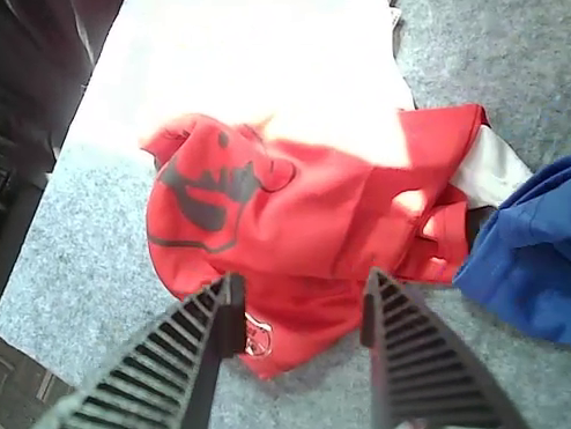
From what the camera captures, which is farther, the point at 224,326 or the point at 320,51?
the point at 320,51

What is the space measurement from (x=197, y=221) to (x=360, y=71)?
0.146 meters

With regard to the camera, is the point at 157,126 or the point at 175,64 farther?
the point at 175,64

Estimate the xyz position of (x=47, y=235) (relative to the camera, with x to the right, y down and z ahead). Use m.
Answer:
(-0.204, 0.018, 0.446)

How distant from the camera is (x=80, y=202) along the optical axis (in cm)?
43.8

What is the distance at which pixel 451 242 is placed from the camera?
0.279 meters

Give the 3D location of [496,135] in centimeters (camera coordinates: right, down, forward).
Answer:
(11.3, -4.2, 28.1)

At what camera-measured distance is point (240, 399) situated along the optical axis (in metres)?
0.339

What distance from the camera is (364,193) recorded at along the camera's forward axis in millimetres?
270

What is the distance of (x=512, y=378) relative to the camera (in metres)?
0.274

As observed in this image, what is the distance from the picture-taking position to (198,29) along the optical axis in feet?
1.387

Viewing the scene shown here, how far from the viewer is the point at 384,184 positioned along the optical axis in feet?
0.884

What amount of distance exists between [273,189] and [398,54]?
0.135 m

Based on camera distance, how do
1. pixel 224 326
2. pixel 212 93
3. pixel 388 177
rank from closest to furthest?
pixel 224 326 < pixel 388 177 < pixel 212 93

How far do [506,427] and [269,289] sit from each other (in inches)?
8.90

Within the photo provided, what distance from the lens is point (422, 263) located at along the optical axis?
0.295m

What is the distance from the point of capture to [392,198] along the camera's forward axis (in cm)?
27.4

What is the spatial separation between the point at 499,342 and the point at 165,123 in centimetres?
23.4

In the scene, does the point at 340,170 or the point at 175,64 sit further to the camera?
the point at 175,64

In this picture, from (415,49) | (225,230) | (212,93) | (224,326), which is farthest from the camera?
(212,93)

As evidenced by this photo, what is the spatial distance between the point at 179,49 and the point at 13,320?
267 mm

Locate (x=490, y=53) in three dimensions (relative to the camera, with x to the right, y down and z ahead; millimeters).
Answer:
(123, -96, 314)

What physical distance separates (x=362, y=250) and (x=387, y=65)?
0.427 ft
